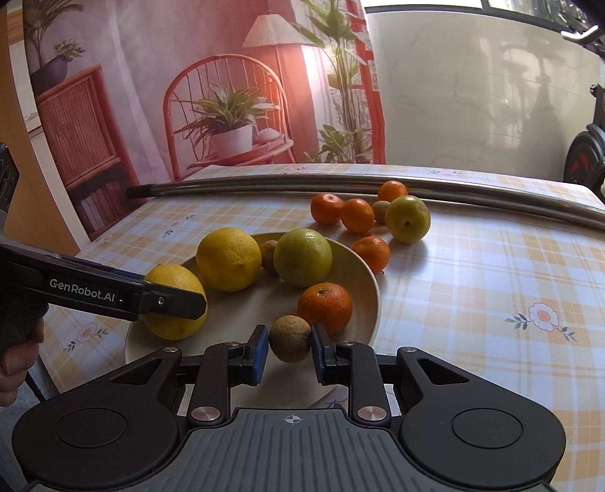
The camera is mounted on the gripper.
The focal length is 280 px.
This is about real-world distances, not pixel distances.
Kindly provide the distance between the spot at (x=90, y=215) and the spot at (x=373, y=254). -> Around 76.6 centimeters, point to point.
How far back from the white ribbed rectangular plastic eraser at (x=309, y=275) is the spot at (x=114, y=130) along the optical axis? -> I don't see any white ribbed rectangular plastic eraser in this image.
Estimate depth: the longan at (x=290, y=338). -> 13.0 centimeters.
What's the straight distance from the plate at (x=365, y=280) over to the spot at (x=250, y=143)? -> 76.4 centimeters
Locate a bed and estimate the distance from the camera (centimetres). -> This image doesn't seem to have a bed in it.
